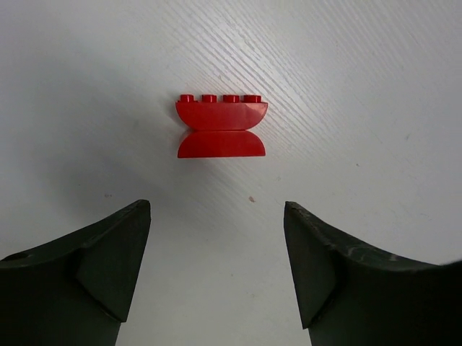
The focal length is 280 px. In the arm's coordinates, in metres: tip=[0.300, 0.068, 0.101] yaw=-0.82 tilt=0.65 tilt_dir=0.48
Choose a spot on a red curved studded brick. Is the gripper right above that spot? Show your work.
Red curved studded brick: pixel (234, 114)
Spot straight below the gripper: (199, 167)
Gap right in the picture ~ 0.023 m
Gap up in the picture ~ 0.045 m
Picture right, in the arm's axes = (cos(yaw), sin(yaw)) = (cos(-0.82), sin(-0.82)) = (0.682, -0.731)
Picture up, in the arm's axes = (-sin(yaw), cos(yaw)) = (0.731, 0.682)
Move = gap right * picture right + gap up * picture up = 0.023 * (0.682, -0.731) + 0.045 * (0.731, 0.682) = (0.049, 0.014) m
Goal = tip + move = (0.300, 0.068) + (0.049, 0.014) = (0.349, 0.082) m
Distance to move = sqrt(0.049**2 + 0.014**2) = 0.051 m
Lined up (within 0.02 m)? 0.051 >= 0.02, so no
